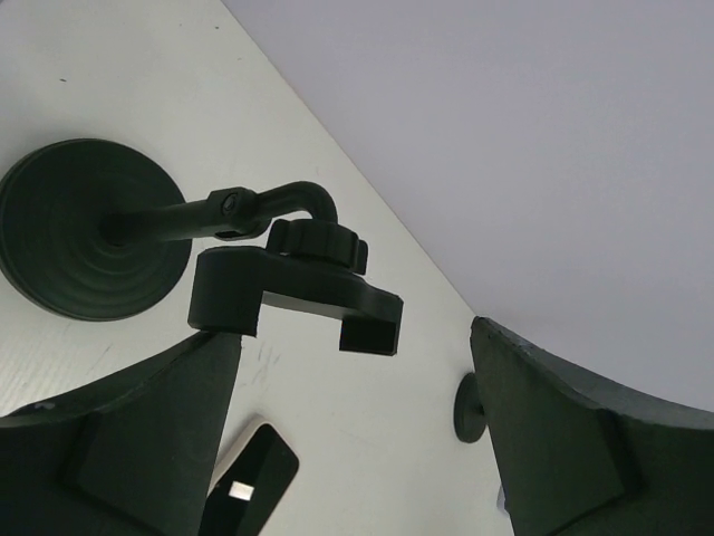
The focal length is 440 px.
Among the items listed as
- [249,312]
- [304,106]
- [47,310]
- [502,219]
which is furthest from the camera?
[502,219]

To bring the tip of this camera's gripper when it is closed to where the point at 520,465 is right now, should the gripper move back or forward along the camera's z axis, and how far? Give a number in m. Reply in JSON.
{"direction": "back", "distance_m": 0.046}

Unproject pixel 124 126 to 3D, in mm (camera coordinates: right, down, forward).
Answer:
(-159, -100, 294)

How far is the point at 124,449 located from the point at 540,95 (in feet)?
1.15

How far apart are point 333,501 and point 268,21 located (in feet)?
1.49

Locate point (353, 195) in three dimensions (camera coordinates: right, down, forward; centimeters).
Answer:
(-0.7, -8.7, 48.2)

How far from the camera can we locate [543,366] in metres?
0.10

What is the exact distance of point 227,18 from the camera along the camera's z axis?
357 millimetres

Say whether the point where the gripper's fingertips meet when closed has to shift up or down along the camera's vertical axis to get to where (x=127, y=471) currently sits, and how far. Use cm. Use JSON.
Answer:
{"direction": "down", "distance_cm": 1.8}

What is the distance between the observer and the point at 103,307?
27.6 cm

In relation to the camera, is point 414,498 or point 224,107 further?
point 414,498

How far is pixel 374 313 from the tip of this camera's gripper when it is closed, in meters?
0.008

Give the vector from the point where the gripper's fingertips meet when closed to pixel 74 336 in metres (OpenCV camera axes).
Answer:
(-0.176, 0.021, 0.120)

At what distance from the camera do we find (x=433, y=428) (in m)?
0.62

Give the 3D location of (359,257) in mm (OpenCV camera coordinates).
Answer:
(0, -6, 153)

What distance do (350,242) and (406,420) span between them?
18.51 inches

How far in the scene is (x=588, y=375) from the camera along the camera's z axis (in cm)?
9.2

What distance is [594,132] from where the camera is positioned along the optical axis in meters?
0.34

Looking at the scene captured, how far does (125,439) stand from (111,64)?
0.30 meters

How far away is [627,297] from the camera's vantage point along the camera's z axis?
0.54 m

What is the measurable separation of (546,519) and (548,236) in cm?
43.4

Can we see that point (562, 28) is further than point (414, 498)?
No

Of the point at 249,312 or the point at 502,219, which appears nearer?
the point at 249,312

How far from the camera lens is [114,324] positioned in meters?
0.29

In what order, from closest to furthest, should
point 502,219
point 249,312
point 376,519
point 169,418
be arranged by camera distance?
point 169,418
point 249,312
point 502,219
point 376,519

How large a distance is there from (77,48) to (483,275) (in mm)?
501

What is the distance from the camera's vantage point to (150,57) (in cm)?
30.8
